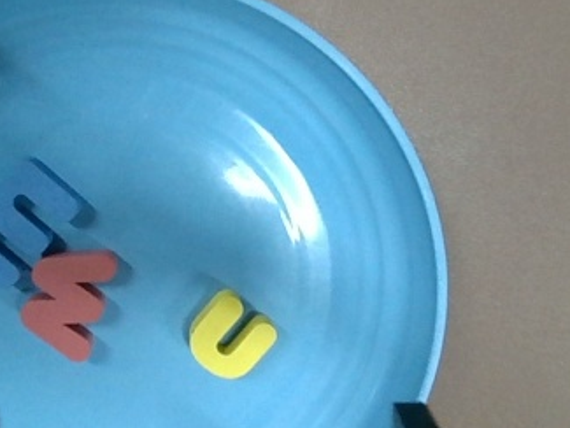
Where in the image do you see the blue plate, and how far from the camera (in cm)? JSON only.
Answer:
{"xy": [379, 146], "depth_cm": 20.1}

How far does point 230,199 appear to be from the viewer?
0.699ft

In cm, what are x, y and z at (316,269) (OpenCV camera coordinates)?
(1.0, 1.7, 22.0)

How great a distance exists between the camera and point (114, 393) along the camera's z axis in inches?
8.61

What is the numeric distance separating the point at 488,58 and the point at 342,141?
5.7cm

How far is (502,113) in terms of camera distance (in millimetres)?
224

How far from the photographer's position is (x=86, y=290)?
205 mm

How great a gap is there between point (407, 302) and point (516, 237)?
0.161 ft

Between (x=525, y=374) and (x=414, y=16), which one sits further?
(x=525, y=374)

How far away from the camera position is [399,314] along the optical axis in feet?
0.709

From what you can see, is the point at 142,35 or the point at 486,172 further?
the point at 486,172

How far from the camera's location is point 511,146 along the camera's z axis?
226mm

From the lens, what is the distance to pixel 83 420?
8.60 inches

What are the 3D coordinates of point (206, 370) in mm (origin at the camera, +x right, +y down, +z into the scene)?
(-26, 50, 222)

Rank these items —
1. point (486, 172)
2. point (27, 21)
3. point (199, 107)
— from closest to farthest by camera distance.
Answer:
point (27, 21) → point (199, 107) → point (486, 172)

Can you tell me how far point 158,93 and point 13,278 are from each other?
0.232 feet

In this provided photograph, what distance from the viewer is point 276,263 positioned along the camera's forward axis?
219 mm

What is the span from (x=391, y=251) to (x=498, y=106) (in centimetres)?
6.0
